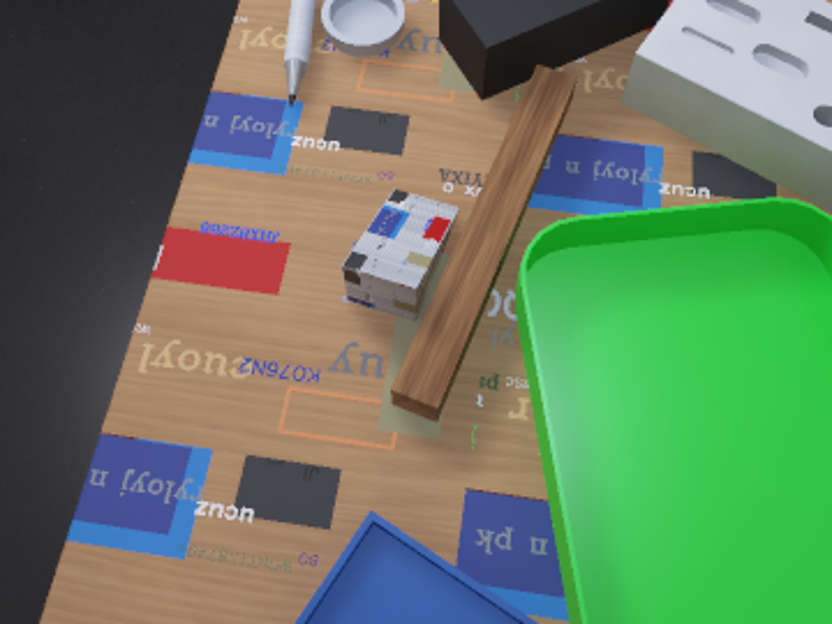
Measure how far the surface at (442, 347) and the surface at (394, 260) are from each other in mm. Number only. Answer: 52
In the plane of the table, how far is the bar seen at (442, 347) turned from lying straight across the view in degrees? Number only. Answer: 67
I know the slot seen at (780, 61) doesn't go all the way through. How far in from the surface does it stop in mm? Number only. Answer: 8
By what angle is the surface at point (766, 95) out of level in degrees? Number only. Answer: 0
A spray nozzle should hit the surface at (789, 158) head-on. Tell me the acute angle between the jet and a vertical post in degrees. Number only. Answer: 90
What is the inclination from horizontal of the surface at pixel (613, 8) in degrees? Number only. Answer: 89
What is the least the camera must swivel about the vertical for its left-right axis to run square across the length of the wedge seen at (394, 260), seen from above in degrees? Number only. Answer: 20
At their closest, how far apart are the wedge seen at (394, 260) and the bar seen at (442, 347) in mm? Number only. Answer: 6
